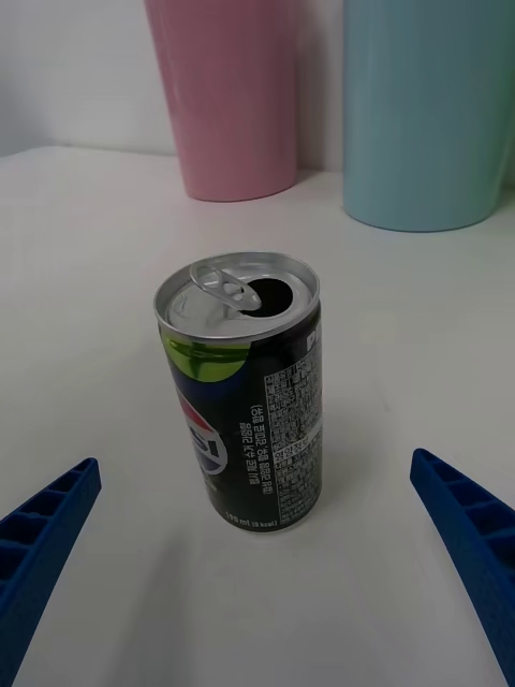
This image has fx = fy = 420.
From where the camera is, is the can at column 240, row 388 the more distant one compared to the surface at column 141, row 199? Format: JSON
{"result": false}
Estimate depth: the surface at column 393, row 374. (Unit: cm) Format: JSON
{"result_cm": 24.4}
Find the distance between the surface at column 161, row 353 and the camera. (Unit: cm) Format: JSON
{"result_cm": 28.2}
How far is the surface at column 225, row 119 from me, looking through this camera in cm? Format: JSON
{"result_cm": 44.8}
